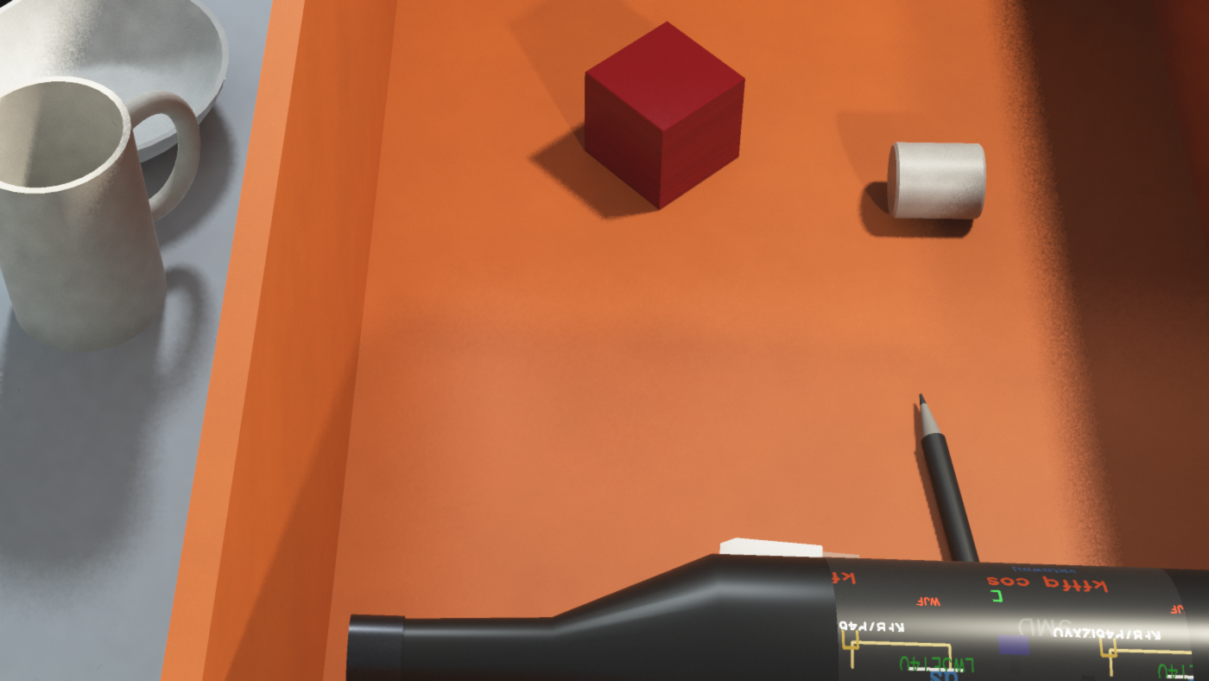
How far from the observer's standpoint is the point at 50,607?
84.4 centimetres

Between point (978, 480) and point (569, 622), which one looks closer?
point (569, 622)

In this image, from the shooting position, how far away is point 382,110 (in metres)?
1.004

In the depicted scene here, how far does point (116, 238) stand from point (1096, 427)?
0.418m

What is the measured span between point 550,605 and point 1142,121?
0.389 meters

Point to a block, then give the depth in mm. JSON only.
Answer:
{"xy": [663, 114], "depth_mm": 946}

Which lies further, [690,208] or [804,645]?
[690,208]

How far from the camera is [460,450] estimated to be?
89.1 cm

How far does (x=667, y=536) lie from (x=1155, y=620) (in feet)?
0.809

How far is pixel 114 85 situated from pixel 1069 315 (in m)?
0.461

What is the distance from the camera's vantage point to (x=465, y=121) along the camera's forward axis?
3.329 feet

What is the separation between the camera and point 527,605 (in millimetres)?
843

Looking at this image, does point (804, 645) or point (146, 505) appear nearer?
point (804, 645)

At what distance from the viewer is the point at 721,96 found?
957 millimetres

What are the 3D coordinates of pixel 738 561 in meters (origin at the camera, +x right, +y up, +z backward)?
(0.043, -0.070, -0.680)

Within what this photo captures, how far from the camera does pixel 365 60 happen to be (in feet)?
3.063

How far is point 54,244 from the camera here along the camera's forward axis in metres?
0.873

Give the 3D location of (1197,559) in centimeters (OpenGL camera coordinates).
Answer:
(23.8, -8.8, -86.0)
